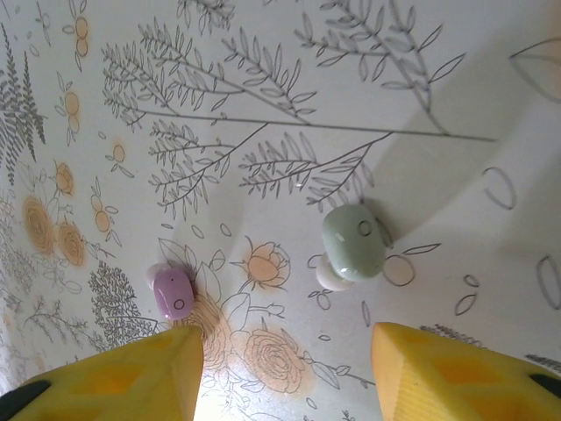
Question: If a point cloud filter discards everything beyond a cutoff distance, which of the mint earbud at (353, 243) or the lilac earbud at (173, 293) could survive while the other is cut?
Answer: The mint earbud

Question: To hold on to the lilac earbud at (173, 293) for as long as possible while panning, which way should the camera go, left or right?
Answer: Left

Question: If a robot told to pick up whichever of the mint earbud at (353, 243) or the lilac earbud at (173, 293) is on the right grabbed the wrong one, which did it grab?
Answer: The lilac earbud

